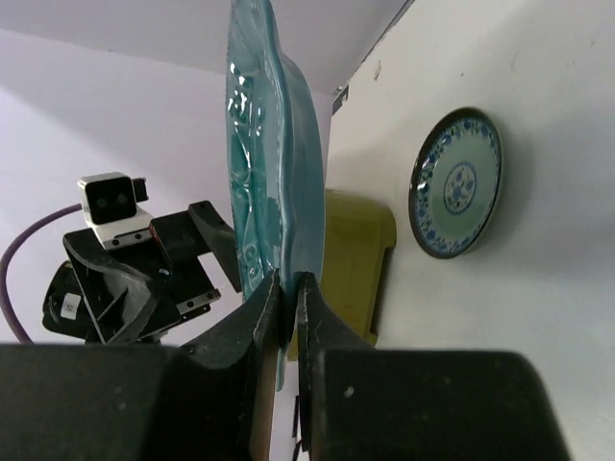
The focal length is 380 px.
the spot at pixel (373, 230) z-depth:
49 cm
the spot at pixel (416, 180) camera range:
44 cm
more remote of the spot at pixel (334, 289) and the spot at pixel (200, 294):
the spot at pixel (334, 289)
